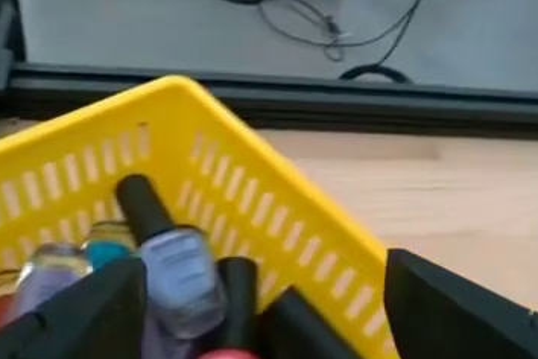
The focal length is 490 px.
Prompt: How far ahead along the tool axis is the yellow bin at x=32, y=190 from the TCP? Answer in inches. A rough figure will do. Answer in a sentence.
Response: The approach depth from the fingertips to the yellow bin at x=32, y=190 is about 2 in.

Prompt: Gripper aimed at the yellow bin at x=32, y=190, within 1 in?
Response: No

